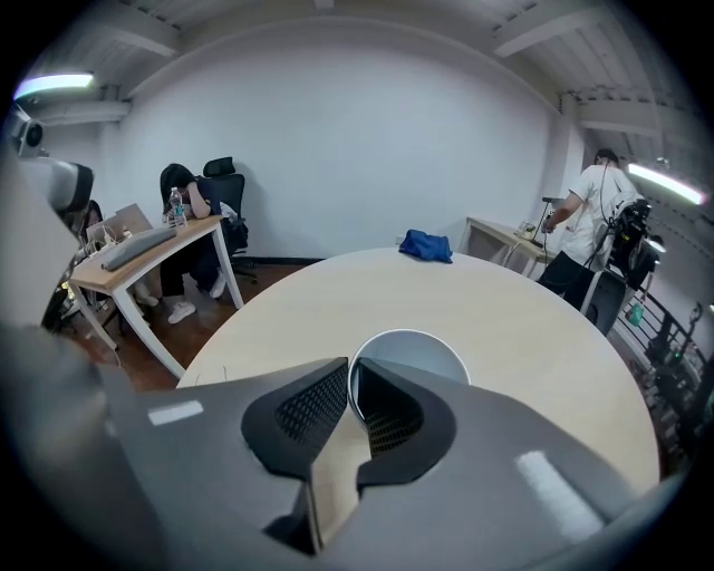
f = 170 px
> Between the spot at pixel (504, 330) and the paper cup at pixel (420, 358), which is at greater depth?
spot at pixel (504, 330)
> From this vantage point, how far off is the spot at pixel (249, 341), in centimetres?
19.1
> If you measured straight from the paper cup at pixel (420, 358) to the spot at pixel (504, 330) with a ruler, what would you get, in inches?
9.6
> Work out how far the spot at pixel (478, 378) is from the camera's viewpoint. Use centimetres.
16.7
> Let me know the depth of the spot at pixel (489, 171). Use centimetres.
128.1
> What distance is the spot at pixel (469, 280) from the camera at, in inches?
14.9
